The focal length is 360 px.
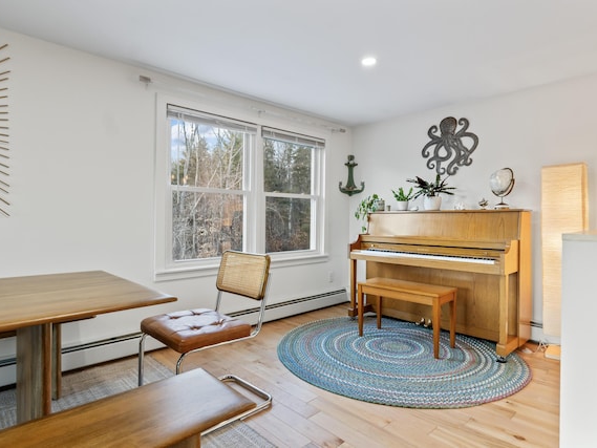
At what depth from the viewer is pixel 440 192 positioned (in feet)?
11.6

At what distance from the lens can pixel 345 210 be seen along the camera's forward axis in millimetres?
4432

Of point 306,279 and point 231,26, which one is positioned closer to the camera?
point 231,26

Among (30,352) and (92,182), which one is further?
(92,182)

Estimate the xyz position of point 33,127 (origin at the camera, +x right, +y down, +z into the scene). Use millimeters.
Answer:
(-1688, -615, 2348)

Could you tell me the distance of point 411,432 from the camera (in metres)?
1.76

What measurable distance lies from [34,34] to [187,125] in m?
1.13

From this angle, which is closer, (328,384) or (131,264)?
(328,384)

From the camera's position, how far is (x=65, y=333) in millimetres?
2456

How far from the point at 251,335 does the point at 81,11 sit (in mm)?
2034

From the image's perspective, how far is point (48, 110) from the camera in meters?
2.40

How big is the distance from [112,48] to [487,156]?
314 cm

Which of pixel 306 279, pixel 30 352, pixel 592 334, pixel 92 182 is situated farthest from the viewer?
pixel 306 279

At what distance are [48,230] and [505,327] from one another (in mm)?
3239

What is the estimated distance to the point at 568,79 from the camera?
2802 mm

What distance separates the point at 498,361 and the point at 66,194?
325 centimetres

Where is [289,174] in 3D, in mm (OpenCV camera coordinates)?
(-99, -532, 3910)

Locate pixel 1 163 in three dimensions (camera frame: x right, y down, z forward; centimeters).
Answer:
(-181, -37, 226)

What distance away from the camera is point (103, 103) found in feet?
8.54

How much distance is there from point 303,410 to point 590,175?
2.71 m

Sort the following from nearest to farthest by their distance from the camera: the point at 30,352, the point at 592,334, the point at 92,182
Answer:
the point at 592,334
the point at 30,352
the point at 92,182

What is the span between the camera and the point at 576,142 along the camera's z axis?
2.79 m

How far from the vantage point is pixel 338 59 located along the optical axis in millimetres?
2535
